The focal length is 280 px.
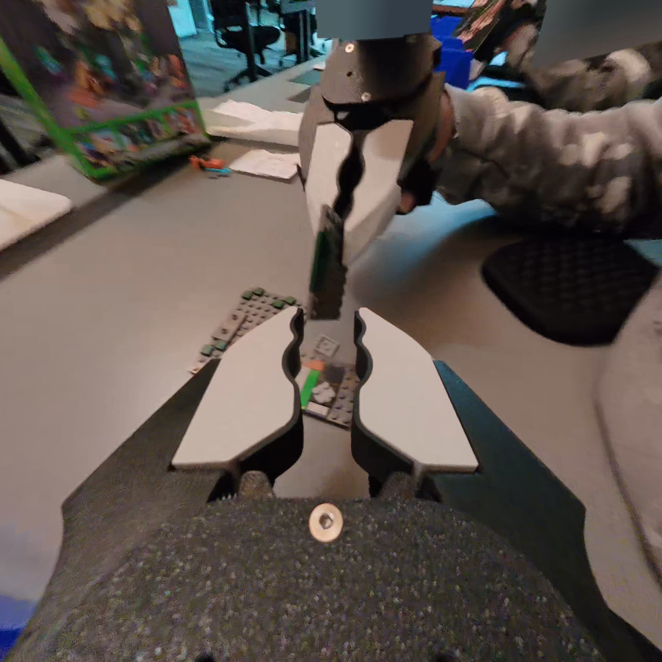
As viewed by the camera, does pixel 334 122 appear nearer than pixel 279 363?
No

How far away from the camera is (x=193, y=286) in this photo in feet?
0.89

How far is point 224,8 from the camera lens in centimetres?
250.2

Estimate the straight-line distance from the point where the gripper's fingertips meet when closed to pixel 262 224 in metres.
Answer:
0.24

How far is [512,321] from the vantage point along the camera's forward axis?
0.26m

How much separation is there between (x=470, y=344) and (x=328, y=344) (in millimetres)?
121

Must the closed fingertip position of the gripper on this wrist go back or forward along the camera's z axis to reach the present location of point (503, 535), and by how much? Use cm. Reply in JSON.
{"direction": "back", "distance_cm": 9.2}

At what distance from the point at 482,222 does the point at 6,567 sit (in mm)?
494

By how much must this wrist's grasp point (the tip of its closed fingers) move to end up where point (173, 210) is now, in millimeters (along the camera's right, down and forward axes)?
(-197, -143, 206)

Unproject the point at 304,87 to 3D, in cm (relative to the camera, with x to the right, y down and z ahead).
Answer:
(-7.1, -66.5, 75.7)

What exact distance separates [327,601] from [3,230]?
0.47m

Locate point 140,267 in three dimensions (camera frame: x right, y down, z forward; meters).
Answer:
(-0.196, -0.066, 0.285)

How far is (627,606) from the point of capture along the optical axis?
141mm

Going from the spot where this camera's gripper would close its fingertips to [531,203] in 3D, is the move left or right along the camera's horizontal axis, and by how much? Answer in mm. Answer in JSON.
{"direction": "right", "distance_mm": 218}

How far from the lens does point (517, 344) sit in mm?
239

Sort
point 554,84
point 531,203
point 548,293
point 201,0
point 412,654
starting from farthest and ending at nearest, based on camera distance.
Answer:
point 201,0 → point 554,84 → point 531,203 → point 548,293 → point 412,654

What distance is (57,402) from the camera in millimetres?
197

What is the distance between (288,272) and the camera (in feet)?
0.94

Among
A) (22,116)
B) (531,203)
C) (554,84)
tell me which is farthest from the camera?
(22,116)

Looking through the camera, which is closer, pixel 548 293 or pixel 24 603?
pixel 24 603

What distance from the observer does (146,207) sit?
13.81 inches

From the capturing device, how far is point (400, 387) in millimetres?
83

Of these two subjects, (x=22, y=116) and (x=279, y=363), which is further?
(x=22, y=116)

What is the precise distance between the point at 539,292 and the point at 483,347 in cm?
7.9

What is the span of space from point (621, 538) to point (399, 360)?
190 mm

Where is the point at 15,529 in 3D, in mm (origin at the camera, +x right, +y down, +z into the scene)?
(-175, 110, 154)

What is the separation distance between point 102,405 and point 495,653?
0.24 m
